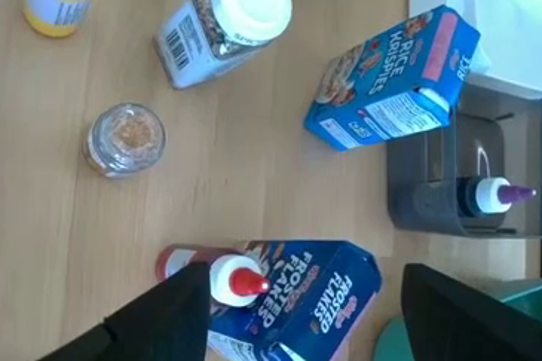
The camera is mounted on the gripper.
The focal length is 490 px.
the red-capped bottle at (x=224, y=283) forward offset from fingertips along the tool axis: 13 cm
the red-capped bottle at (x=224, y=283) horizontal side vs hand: Left
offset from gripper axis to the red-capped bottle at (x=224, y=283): Left 3 cm / down 7 cm
